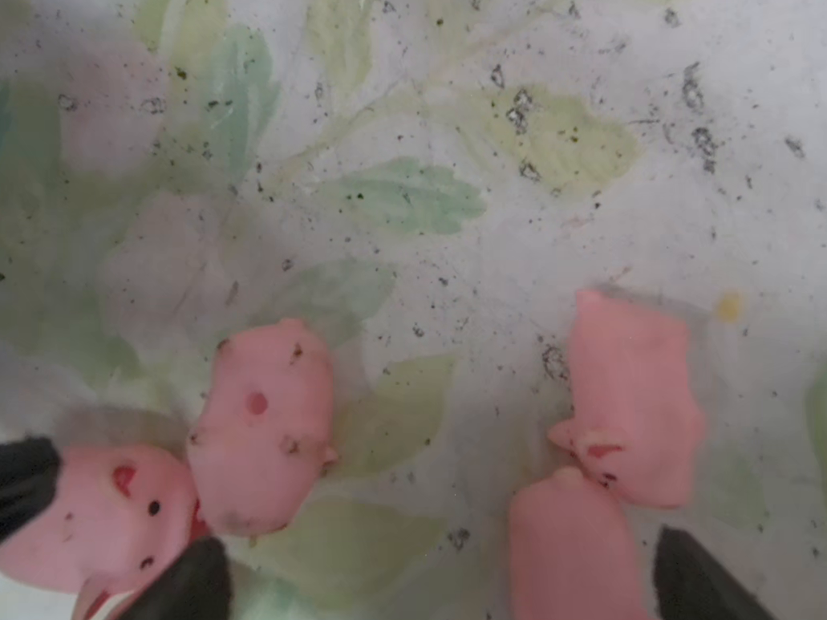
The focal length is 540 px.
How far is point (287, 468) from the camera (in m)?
0.12
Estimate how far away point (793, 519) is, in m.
0.15
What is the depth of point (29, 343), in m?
0.15
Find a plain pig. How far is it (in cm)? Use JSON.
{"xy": [577, 578], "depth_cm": 12.2}
